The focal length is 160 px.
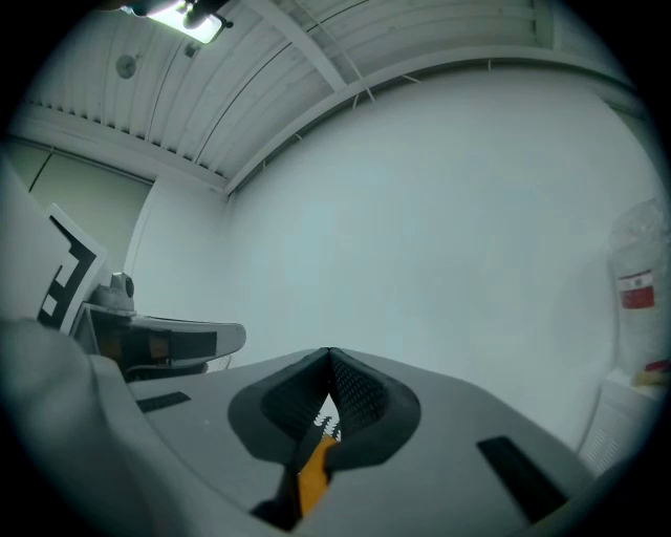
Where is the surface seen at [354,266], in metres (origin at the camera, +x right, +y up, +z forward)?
(0.092, 0.008, 0.695)

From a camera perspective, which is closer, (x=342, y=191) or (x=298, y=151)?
(x=342, y=191)

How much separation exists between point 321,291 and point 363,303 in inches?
8.89

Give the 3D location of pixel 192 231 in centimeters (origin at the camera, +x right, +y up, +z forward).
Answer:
(-160.7, 42.6, 142.3)

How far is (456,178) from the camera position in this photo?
51.2 centimetres

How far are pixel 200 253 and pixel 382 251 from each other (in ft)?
6.216

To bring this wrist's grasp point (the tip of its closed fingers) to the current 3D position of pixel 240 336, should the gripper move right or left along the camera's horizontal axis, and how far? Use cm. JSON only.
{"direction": "left", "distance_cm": 8.5}

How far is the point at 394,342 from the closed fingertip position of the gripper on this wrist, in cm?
53.0

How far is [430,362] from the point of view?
443 millimetres

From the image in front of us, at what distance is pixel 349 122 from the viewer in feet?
3.157

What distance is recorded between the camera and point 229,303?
1.285 m

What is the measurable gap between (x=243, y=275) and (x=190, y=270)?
2.590 ft

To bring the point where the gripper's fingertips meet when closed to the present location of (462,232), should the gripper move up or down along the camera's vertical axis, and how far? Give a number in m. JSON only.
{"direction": "up", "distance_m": 0.185}

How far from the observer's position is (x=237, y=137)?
4.172 ft

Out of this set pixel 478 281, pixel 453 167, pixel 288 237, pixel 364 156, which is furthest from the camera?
pixel 288 237

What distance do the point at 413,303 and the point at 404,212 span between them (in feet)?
1.236

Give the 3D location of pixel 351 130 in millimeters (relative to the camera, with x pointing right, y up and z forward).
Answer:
(128, 993, 924)

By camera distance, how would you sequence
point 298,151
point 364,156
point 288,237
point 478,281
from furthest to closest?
point 298,151, point 288,237, point 364,156, point 478,281

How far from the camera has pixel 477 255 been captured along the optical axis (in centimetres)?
43.4

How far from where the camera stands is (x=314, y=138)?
1.150 m

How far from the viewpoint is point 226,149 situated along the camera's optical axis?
137.2 cm

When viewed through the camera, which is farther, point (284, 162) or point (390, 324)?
point (284, 162)

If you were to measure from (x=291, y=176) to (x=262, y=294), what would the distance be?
0.948m

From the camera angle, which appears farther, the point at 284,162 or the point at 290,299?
the point at 284,162

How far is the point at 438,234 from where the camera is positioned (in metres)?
0.526

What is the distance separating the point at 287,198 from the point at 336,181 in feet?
1.420

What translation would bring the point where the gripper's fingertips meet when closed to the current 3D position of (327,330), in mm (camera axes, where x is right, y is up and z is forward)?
(-22, -233, 592)
